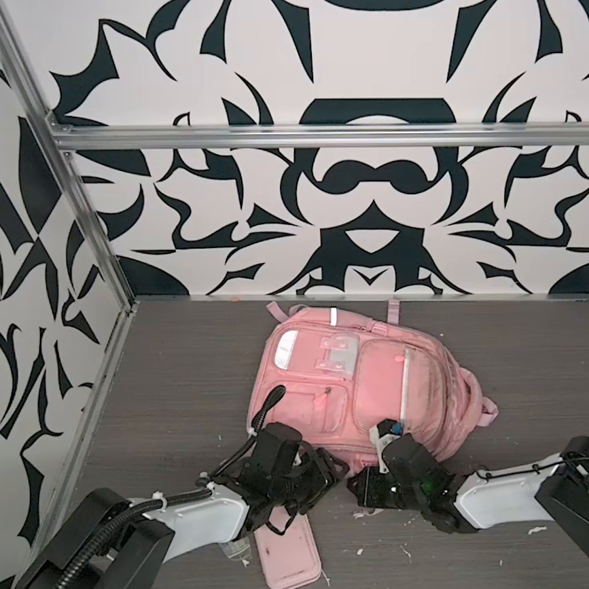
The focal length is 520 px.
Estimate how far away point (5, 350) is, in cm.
85.4
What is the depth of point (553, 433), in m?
1.019
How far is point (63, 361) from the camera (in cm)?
102.0
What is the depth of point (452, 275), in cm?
125.5
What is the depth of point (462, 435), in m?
0.967
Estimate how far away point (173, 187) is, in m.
1.060
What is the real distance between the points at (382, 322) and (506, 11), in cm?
61.7
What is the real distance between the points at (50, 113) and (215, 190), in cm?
30.9
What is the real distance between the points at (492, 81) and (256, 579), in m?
0.937
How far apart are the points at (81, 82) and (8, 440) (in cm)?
61.9
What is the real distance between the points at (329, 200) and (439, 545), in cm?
71.0
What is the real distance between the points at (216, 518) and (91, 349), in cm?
73.3
